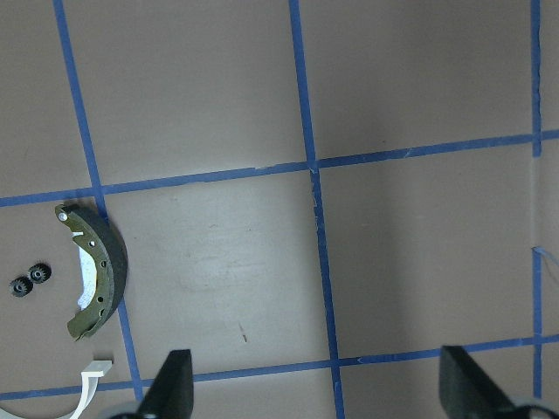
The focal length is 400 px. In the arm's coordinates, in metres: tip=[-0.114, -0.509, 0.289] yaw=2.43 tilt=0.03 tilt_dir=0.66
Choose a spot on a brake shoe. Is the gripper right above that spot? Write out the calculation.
Brake shoe: at (94, 283)
Spot straight below the gripper: (296, 225)
Error right in the picture ≈ -0.228 m
Error up in the picture ≈ -0.058 m
Picture right, in the arm's axes = (cos(yaw), sin(yaw)) = (cos(2.43), sin(2.43)) = (-0.757, 0.653)
Picture up, in the arm's axes = (-sin(yaw), cos(yaw)) = (-0.653, -0.757)
Move = error right · picture right + error up · picture up = -0.228 · (-0.757, 0.653) + (-0.058) · (-0.653, -0.757) = (0.210, -0.105) m
New position = tip + move = (-0.114, -0.509) + (0.210, -0.105) = (0.096, -0.614) m
Length of the move = √(0.210² + (-0.105)²) = 0.235 m
Lined up (within 0.02 m)? 0.235 ≥ 0.02, so no
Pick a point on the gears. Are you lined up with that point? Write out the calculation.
Gears: at (26, 282)
Spot straight below the gripper: (296, 225)
Error right in the picture ≈ -0.313 m
Error up in the picture ≈ -0.058 m
Picture right, in the arm's axes = (cos(yaw), sin(yaw)) = (cos(2.43), sin(2.43)) = (-0.757, 0.653)
Picture up, in the arm's axes = (-sin(yaw), cos(yaw)) = (-0.653, -0.757)
Move = error right · picture right + error up · picture up = -0.313 · (-0.757, 0.653) + (-0.058) · (-0.653, -0.757) = (0.275, -0.160) m
New position = tip + move = (-0.114, -0.509) + (0.275, -0.160) = (0.161, -0.669) m
Length of the move = √(0.275² + (-0.160)²) = 0.318 m
Lined up (within 0.02 m)? 0.318 ≥ 0.02, so no
